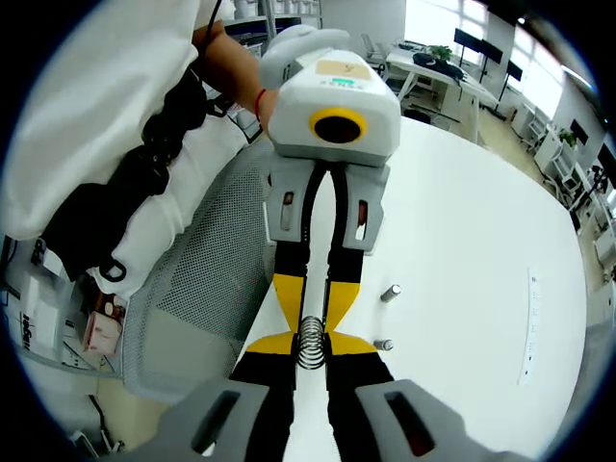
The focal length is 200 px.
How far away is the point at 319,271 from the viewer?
0.336 m

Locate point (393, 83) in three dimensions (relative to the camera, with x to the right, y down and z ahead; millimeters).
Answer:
(878, -1672, 1580)

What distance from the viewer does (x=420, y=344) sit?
261 millimetres

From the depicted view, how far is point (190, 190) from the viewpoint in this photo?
0.186 metres

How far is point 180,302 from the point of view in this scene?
0.238 m

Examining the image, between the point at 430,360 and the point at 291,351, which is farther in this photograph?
the point at 430,360

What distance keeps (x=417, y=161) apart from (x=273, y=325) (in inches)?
19.91

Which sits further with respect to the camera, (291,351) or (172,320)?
(172,320)

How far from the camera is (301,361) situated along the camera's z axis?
9.7 centimetres

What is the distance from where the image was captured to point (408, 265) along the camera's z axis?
1.078 feet

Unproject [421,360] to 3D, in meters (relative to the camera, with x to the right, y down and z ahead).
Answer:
(0.175, 0.195, 0.247)

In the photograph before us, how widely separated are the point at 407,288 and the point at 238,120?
1886 mm

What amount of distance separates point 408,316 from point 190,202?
1.140ft

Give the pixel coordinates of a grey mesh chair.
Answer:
[192,299]

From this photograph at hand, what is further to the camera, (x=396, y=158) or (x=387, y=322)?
(x=396, y=158)

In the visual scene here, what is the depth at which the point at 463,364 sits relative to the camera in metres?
0.227

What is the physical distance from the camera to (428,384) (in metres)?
0.223

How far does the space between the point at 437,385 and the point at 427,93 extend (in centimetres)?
376.5
